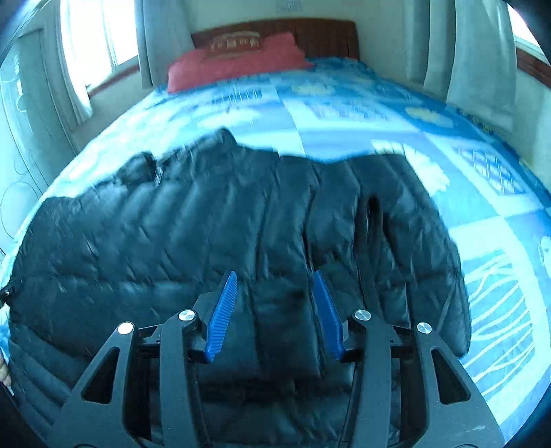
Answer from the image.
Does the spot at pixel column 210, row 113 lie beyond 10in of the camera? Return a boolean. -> true
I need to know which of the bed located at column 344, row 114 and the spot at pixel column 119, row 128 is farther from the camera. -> The spot at pixel column 119, row 128, I'd say.
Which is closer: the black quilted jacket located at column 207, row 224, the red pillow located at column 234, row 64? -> It looks like the black quilted jacket is nearer.
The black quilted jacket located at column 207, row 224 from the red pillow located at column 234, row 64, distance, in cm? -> My estimate is 109.5cm.
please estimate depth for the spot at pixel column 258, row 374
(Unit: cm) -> Close to 10.3cm.
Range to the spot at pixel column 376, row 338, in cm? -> 6.0cm or so.
